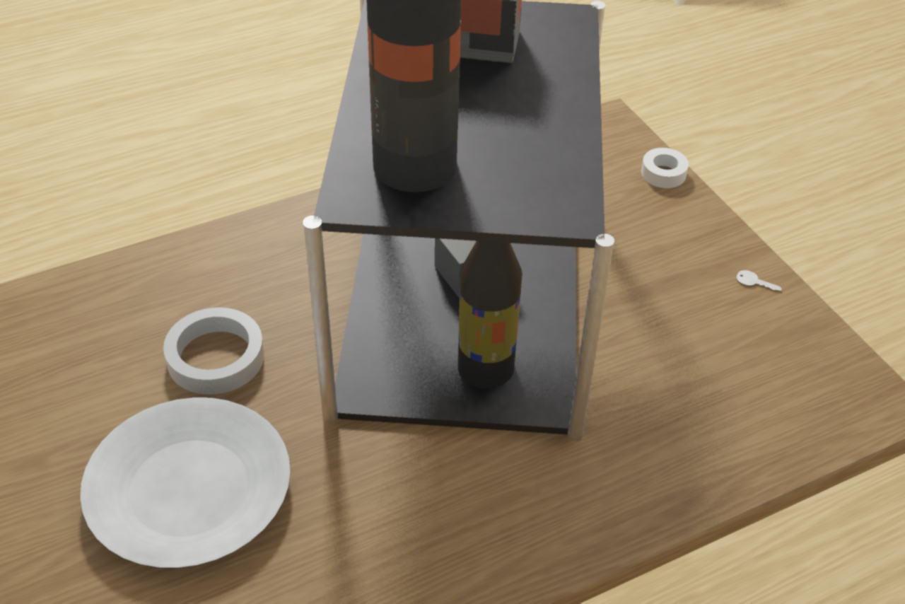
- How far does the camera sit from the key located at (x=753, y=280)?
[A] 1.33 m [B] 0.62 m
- A
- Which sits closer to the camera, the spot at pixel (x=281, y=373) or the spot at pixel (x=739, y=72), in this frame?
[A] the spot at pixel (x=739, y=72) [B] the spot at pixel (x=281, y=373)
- B
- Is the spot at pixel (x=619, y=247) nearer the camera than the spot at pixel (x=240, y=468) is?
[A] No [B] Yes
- A
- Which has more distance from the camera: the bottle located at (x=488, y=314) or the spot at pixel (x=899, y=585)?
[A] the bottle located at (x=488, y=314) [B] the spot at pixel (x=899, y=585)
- B
